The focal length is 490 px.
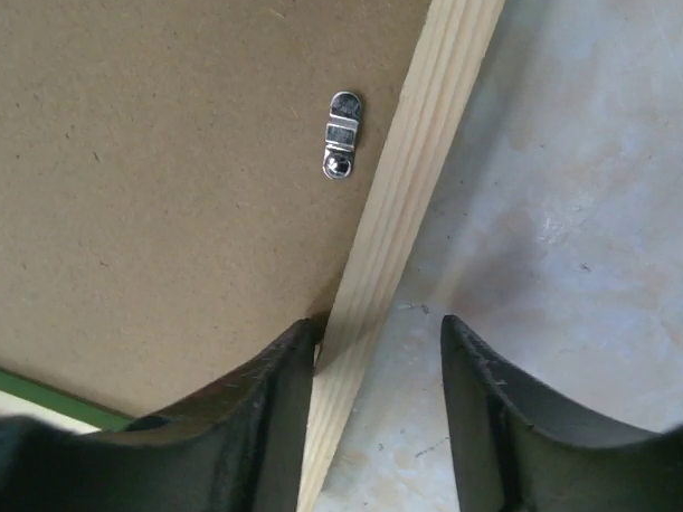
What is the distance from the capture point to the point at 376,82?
11.8cm

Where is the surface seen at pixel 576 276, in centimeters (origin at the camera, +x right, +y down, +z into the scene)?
(6.9, 0.6, 13.5)

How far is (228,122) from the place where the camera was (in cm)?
13.1

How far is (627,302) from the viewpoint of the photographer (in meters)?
0.134

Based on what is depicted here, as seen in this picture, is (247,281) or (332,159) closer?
(332,159)

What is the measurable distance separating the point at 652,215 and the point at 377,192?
2.98 inches

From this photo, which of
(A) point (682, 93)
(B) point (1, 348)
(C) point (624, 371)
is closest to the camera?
(A) point (682, 93)

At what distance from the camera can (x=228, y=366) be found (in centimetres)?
16.7

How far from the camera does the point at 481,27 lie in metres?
0.103

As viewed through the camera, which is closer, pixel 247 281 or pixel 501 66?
pixel 501 66

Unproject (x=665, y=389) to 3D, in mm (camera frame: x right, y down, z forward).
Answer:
(102, 42, 141)

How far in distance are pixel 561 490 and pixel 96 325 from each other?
0.541ft

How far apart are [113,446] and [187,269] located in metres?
0.118

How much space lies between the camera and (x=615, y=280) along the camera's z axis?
13.3cm

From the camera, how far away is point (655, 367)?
0.456ft

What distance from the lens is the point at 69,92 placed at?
141 mm

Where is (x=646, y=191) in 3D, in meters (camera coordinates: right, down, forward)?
(0.082, -0.017, 0.122)

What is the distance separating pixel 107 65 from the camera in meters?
0.134

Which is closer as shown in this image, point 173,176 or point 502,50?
point 502,50

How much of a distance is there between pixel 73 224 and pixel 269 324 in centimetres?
6.9

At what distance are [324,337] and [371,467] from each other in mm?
68

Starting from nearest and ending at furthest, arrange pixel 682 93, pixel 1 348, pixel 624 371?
pixel 682 93
pixel 624 371
pixel 1 348

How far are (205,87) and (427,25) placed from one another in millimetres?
59
